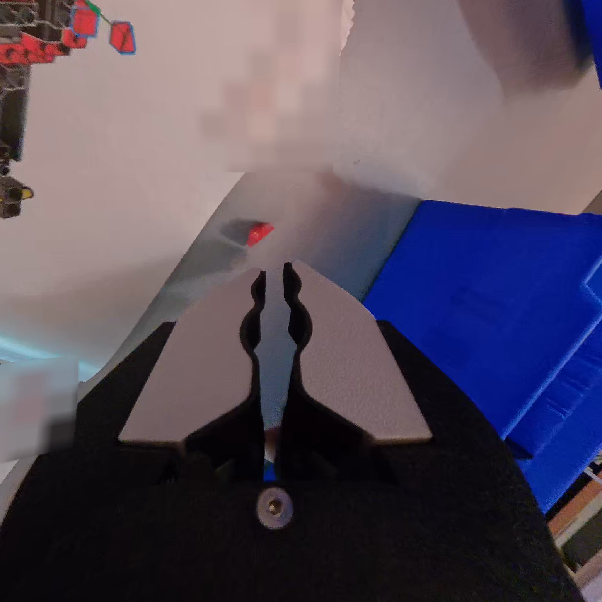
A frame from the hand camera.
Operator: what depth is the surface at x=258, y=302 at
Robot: 4.1 in
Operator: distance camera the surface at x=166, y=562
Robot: 1.7 in
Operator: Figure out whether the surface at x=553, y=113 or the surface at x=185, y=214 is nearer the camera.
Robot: the surface at x=185, y=214
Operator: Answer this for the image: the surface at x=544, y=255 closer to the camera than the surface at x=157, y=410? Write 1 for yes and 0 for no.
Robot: 0
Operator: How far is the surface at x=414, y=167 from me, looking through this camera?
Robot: 7.0 in
